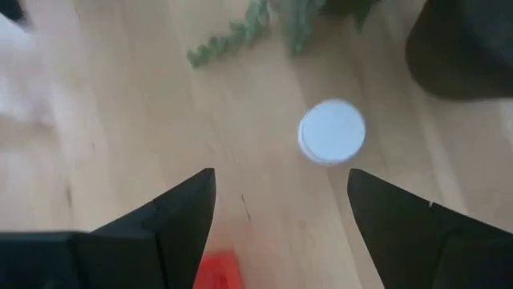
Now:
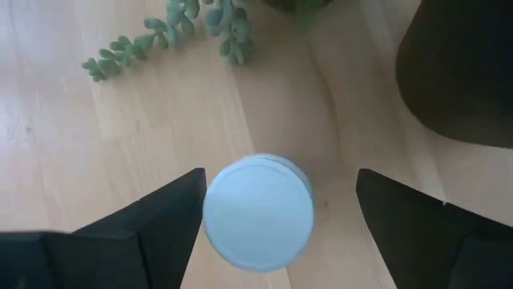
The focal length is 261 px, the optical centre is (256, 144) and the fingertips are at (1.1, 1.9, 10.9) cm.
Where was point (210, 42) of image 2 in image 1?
[273, 38]
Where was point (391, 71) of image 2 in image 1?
[402, 50]
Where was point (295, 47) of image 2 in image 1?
[335, 41]
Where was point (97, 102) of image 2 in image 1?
[192, 83]
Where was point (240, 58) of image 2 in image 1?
[297, 49]
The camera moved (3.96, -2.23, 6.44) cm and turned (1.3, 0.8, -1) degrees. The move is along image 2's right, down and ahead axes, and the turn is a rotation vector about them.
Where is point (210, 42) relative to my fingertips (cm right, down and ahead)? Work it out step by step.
Match in image 1: (273, 38)
Lens distortion: small
Corrected for the turn = (273, 38) rotated by (-1.3, -0.8, 1) degrees = (271, 45)
Disparity in x = 271 - 210 = 61 px
Pixels from centre = 271 - 256 = 15 px
Depth = (focal length * move right - pixels from centre * move ahead) / disparity = (261 * 3.96 - 15 * 6.44) / 61 = (1033.56 - 96.6) / 61 = 936.96 / 61 = 15.4 cm
Right of the camera = (x - centre x) * depth / focal length = (210 - 256) * 15.4 / 261 = -2.7 cm
Down from the camera = (y - centre y) * depth / focal length = (42 - 144) * 15.4 / 261 = -6.0 cm
From the fingertips = (right, down, depth) - fingertips = (-2.7, -6.0, 15.4) - (1.1, 1.9, 10.9) = (-3.8, -7.9, 4.5) cm
Between the fingers? no
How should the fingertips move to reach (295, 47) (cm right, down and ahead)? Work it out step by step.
Match in image 1: (335, 41)
Lens distortion: small
Corrected for the turn = (335, 41) rotated by (-1.3, -0.8, 1) degrees = (332, 50)
Disparity in x = 332 - 295 = 37 px
Pixels from centre = 332 - 256 = 76 px
Depth = (focal length * move right - pixels from centre * move ahead) / disparity = (261 * 3.96 - 76 * 6.44) / 37 = (1033.56 - 489.44) / 37 = 544.12 / 37 = 14.7 cm
Right of the camera = (x - centre x) * depth / focal length = (295 - 256) * 14.7 / 261 = 2.2 cm
Down from the camera = (y - centre y) * depth / focal length = (47 - 144) * 14.7 / 261 = -5.5 cm
From the fingertips = (right, down, depth) - fingertips = (2.2, -5.5, 14.7) - (1.1, 1.9, 10.9) = (1.1, -7.4, 3.8) cm
Between the fingers? no
